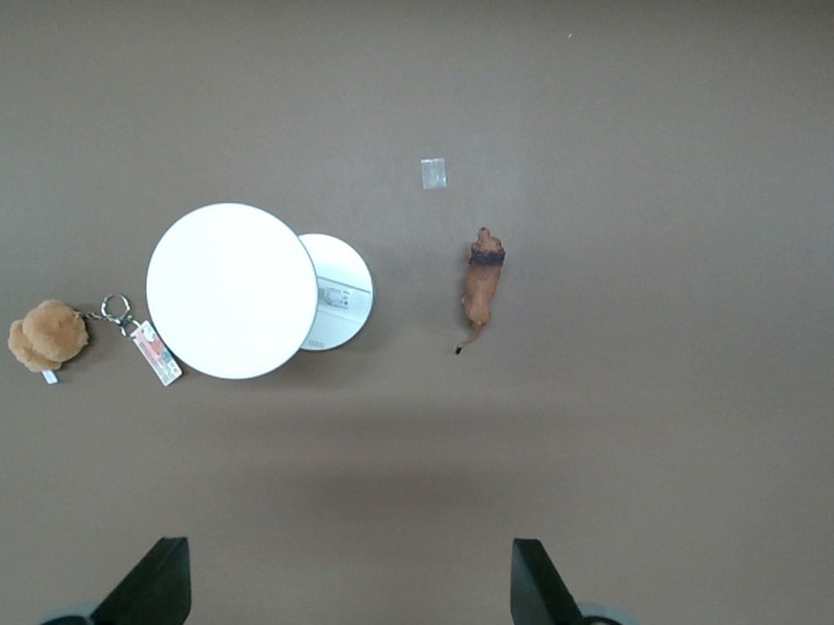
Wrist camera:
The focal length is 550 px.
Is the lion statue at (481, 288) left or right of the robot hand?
right
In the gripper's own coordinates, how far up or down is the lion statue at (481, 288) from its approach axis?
up 0.084 metres
